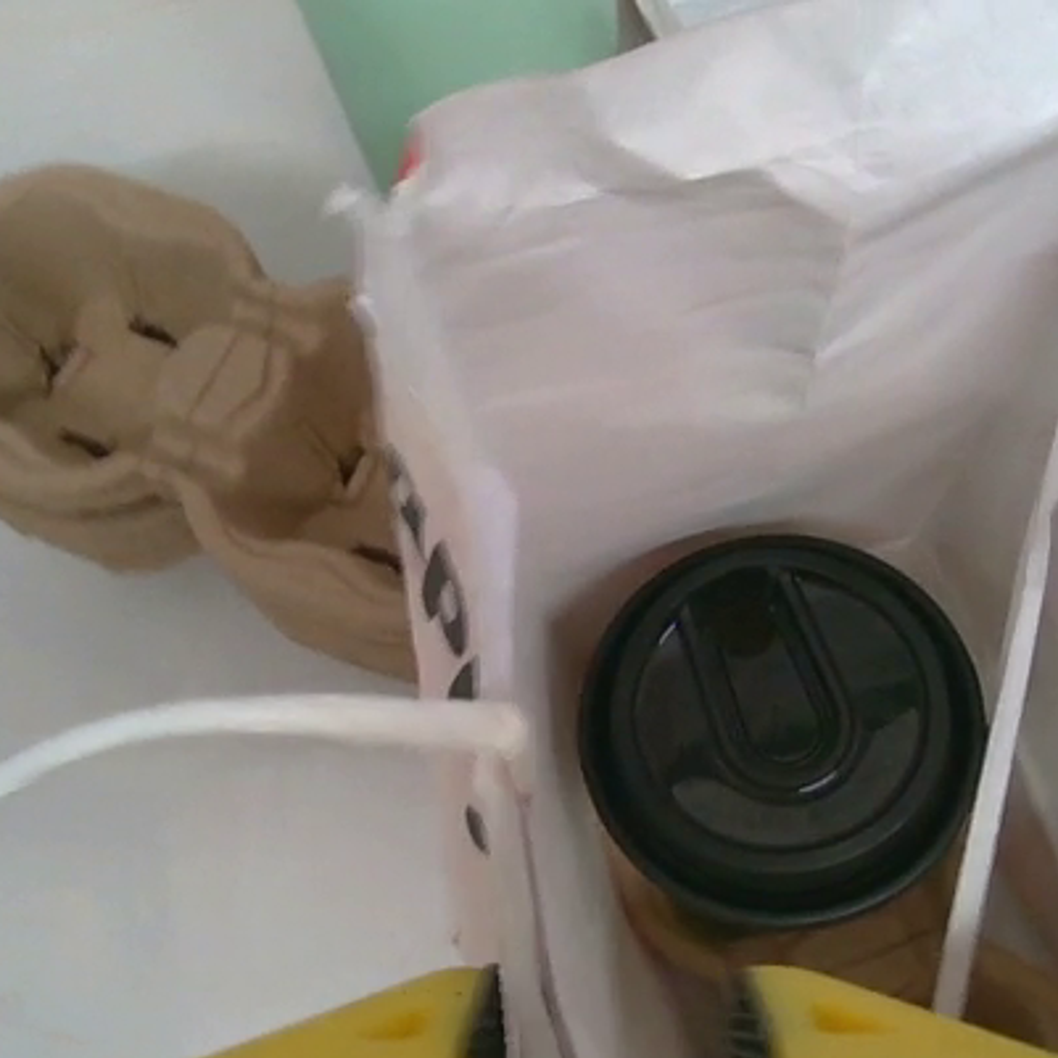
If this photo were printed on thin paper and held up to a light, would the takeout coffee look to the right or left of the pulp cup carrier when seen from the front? Right.
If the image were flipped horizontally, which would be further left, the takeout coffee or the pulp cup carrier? The takeout coffee.
